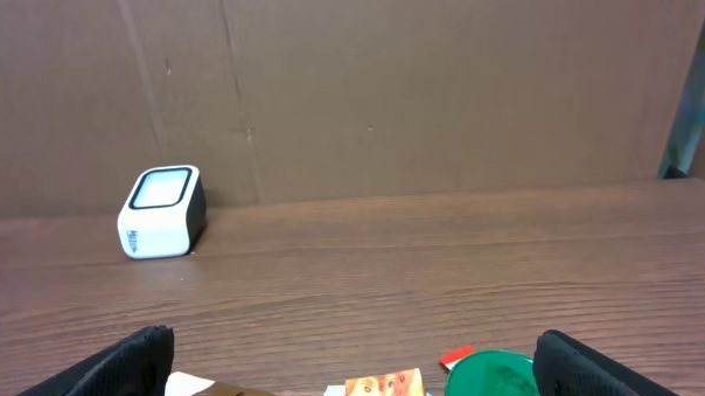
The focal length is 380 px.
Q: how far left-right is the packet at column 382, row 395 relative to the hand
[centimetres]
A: Right: 1.6 cm.
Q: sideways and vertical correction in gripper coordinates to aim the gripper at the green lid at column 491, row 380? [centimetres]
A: Right: 7.2 cm, down: 9.4 cm.
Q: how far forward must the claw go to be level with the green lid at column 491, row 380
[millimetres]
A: 72 mm.
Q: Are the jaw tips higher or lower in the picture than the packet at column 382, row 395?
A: Higher.
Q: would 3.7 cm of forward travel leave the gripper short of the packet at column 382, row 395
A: Yep.
